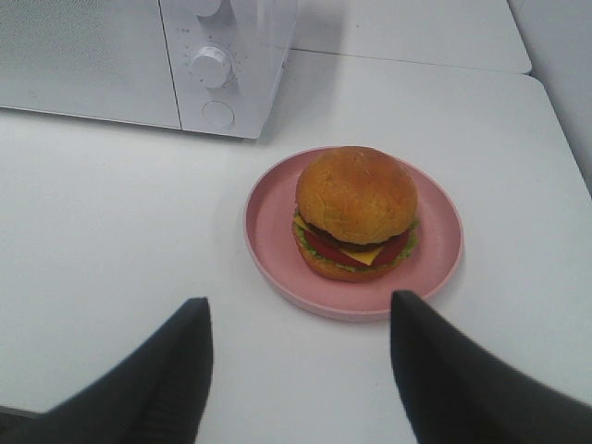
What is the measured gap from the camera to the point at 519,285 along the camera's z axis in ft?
1.428

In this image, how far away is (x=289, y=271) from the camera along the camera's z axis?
423mm

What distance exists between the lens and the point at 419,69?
0.691m

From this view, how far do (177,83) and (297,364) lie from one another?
0.311 metres

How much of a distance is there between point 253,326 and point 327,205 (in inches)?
4.77

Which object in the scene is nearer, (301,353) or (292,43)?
(301,353)

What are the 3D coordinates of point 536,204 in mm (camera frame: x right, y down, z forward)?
(261, 1, 508)

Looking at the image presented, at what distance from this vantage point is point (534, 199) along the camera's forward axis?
51.4cm

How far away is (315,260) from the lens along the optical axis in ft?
1.344

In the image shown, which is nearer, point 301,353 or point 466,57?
point 301,353

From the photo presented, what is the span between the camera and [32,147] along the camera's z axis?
1.756ft

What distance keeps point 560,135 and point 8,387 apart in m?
0.645

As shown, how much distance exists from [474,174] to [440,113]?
118 millimetres

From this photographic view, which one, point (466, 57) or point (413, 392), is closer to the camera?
point (413, 392)

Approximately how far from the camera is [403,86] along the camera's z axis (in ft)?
2.158

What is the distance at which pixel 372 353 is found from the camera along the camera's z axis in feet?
1.252

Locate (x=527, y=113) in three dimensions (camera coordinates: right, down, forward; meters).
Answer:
(0.310, -0.122, 0.626)

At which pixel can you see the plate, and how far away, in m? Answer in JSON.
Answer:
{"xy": [439, 242], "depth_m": 0.446}
